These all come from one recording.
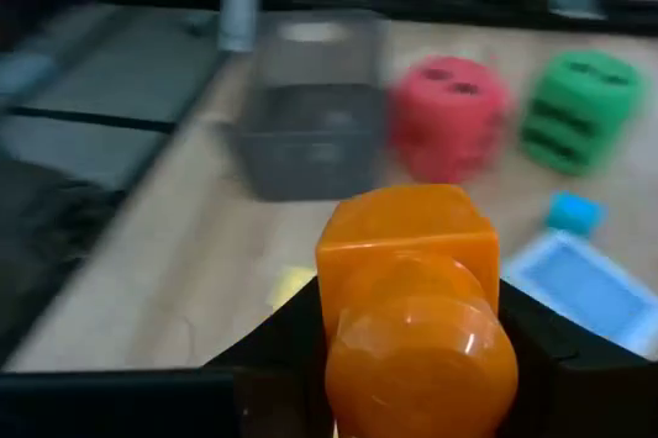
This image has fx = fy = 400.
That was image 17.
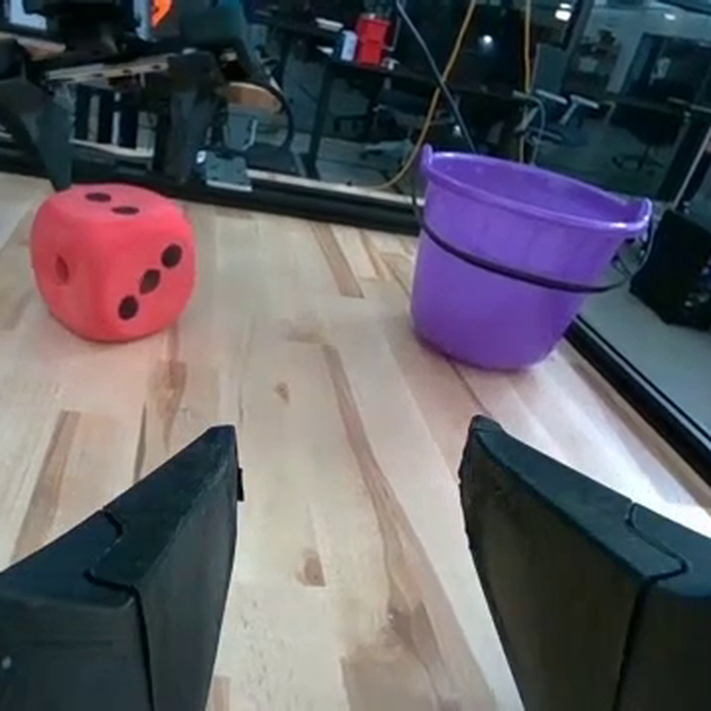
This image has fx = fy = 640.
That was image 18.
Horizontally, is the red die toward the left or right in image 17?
right
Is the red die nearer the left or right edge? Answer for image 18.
left
